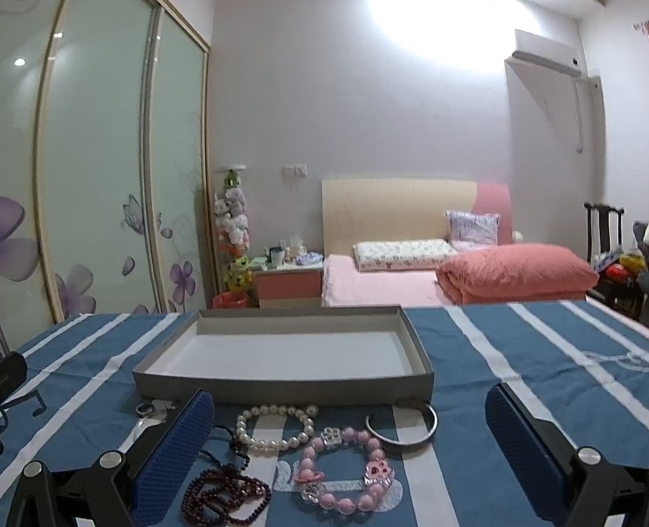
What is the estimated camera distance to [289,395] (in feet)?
0.960

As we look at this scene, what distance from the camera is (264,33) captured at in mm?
2126

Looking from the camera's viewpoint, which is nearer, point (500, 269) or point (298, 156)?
point (500, 269)

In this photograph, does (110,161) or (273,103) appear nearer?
(110,161)

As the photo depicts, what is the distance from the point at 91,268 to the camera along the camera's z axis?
109.7 cm

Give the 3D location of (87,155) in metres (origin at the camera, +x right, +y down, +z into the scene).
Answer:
(-0.983, -0.466, 1.038)

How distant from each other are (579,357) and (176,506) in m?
0.481

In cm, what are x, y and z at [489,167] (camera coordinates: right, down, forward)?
(127.8, -78.5, 228.7)

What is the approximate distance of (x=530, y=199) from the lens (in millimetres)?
2313

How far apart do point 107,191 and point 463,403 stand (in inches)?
59.90

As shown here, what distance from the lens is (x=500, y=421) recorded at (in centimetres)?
8.5

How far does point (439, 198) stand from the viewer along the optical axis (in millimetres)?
2284

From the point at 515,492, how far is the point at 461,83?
8.988 feet

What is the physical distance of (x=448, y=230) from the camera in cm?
231.1

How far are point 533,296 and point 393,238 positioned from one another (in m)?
1.267

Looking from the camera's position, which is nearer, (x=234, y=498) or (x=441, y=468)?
(x=234, y=498)

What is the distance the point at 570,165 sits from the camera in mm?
2237

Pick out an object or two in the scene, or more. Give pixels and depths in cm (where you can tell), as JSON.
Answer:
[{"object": "shallow grey cardboard box tray", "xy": [282, 390], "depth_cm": 29.2}, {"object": "white pearl bracelet", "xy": [274, 428]}, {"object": "silver bangle", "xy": [404, 425]}, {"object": "chunky pink bead bracelet", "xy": [346, 467]}, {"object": "bench", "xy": [537, 353], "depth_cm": 35.4}]
